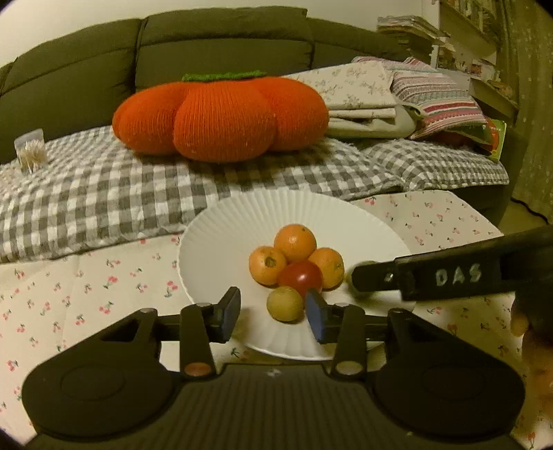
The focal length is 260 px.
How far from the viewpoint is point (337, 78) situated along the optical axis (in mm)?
562

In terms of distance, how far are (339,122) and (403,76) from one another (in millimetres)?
274

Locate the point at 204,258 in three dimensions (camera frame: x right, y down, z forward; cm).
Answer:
(-5.8, 2.2, 21.3)

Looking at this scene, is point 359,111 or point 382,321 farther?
point 359,111

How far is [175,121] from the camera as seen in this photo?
269mm

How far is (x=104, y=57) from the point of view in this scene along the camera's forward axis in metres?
0.530

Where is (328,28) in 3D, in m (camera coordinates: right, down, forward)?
(0.207, -0.761, 0.726)

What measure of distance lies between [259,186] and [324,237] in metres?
0.108

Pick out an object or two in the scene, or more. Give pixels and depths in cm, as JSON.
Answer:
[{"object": "knitted orange pumpkin cushion", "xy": [221, 117], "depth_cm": 27.1}, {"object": "red tomato", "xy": [300, 276], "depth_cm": 19.5}, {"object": "yellowish round fruit", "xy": [285, 304], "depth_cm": 17.1}, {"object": "grey checked sofa cover", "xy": [103, 197], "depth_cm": 26.3}]

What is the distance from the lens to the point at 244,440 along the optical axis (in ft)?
0.124

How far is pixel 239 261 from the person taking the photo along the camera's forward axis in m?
0.235

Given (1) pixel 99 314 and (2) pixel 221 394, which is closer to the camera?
(2) pixel 221 394

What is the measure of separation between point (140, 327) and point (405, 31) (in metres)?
1.332

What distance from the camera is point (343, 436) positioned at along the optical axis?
0.038m

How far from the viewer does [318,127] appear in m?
0.342

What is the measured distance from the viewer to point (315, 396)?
50mm

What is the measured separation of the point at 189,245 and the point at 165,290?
1.98 inches

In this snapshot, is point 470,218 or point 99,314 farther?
point 470,218
